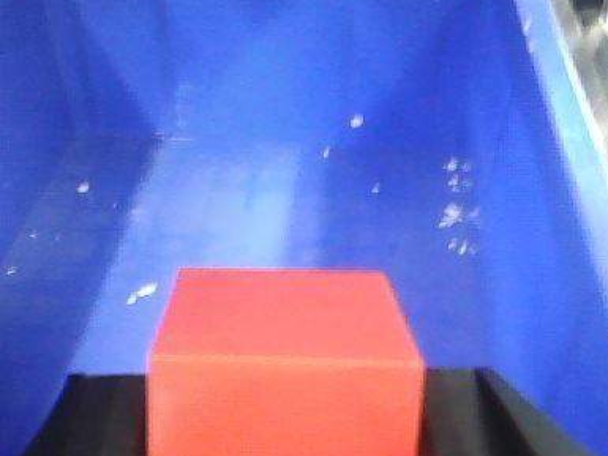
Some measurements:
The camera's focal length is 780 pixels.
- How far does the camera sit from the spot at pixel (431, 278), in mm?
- Looks like 505 mm.
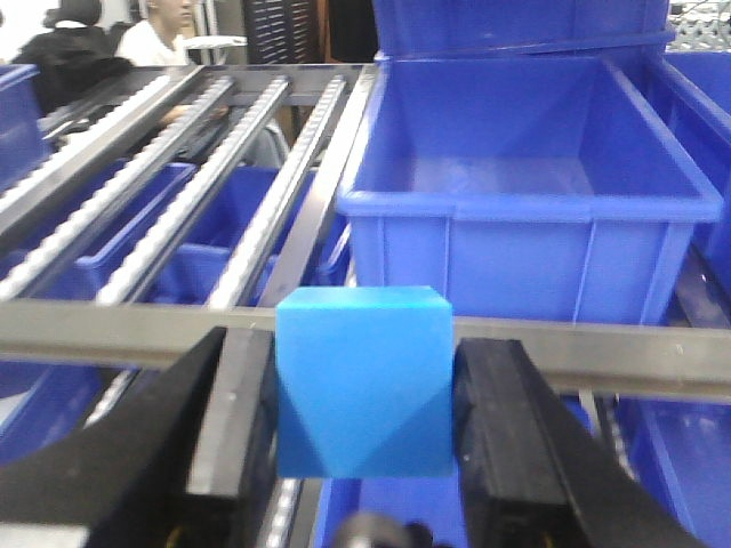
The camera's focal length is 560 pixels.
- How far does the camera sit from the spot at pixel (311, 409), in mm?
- Looks like 111 mm.
